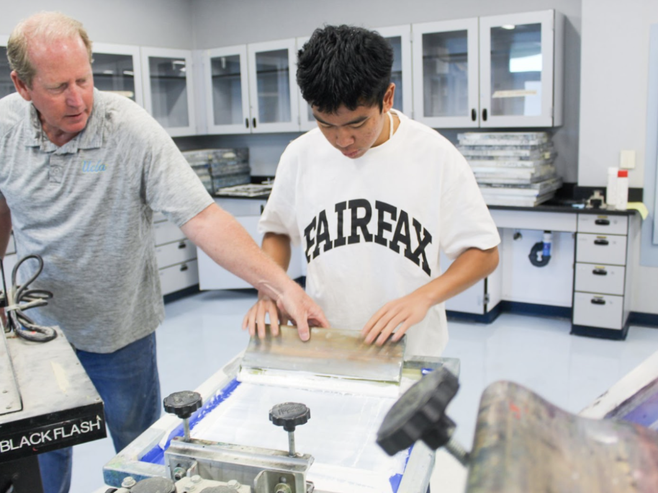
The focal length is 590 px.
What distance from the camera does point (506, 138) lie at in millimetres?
3545

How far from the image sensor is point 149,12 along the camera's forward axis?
4.68m

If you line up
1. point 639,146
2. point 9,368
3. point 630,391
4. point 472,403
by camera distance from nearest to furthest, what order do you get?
1. point 630,391
2. point 9,368
3. point 472,403
4. point 639,146

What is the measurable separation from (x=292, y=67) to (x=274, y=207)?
3241 mm

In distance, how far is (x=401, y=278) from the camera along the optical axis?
128 cm

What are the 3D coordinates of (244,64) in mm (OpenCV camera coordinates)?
(-654, -1415, 4557)

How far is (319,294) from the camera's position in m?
1.35

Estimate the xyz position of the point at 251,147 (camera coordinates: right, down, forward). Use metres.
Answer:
(-0.68, -0.87, 5.14)

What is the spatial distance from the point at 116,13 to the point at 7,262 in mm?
2211

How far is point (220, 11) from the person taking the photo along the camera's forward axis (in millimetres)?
4984

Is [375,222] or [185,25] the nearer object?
[375,222]

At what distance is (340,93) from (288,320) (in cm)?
51

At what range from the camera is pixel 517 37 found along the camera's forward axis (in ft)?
11.7

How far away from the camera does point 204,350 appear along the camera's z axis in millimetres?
3481

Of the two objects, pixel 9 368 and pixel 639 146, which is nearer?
pixel 9 368

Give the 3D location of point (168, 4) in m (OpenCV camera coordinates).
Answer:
(-1.33, -2.01, 4.86)

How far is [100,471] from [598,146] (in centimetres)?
318

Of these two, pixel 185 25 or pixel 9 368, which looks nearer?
pixel 9 368

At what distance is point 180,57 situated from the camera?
15.2ft

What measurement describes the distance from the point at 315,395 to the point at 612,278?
2.81m

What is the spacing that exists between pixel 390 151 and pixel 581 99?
2752mm

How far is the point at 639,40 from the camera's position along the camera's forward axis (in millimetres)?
3317

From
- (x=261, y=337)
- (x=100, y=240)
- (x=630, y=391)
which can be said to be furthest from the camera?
(x=100, y=240)
